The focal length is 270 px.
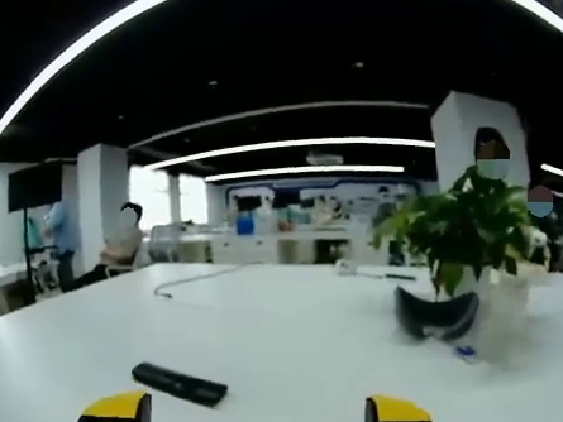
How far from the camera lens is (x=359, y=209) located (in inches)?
172.55

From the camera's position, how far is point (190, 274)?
1.007m

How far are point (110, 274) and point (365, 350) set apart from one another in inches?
90.63

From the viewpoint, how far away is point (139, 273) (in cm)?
106.1

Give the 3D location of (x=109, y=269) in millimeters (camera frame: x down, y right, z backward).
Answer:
(457, -1513, -1968)

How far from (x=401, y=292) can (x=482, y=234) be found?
0.193m

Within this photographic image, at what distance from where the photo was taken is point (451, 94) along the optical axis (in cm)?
250.8

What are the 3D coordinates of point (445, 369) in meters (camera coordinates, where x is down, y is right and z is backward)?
(0.216, 0.257, -0.293)

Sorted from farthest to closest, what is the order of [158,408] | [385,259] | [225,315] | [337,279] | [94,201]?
1. [94,201]
2. [385,259]
3. [337,279]
4. [225,315]
5. [158,408]

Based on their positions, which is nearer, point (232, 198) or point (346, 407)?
point (346, 407)

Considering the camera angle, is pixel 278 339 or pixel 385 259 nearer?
pixel 278 339

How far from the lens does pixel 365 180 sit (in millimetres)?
5003

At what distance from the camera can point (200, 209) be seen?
5000 millimetres

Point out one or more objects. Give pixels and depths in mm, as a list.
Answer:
- potted plant (464, 236): 403 mm

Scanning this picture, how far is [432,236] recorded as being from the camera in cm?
47.5

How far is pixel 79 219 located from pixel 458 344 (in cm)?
468.5

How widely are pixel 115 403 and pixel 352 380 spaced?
0.322 m

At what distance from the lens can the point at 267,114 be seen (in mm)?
3847
